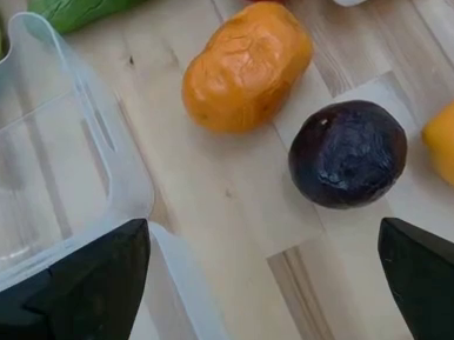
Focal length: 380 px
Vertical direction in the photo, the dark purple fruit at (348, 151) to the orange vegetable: up.
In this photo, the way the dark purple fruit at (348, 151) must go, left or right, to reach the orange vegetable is left.
